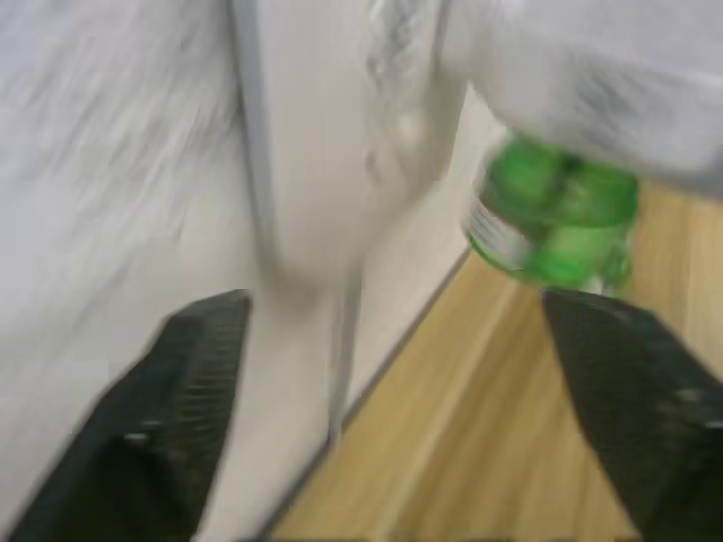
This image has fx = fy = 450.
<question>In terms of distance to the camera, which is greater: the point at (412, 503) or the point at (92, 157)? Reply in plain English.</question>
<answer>Looks like the point at (412, 503).</answer>
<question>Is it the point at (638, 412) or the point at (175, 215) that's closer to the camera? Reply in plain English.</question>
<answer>Looks like the point at (638, 412).</answer>
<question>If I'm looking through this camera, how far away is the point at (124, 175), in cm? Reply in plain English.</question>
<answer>9.3 centimeters or so.</answer>
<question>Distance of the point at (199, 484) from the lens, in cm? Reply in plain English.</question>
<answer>About 7.0 centimeters from the camera.</answer>
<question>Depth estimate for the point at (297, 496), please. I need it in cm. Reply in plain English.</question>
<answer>Estimated at 28.5 centimeters.</answer>
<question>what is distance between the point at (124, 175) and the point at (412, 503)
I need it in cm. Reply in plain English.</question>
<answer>Roughly 27.5 centimeters.</answer>
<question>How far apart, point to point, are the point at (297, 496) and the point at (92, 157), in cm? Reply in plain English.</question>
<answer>Just about 26.0 centimeters.</answer>
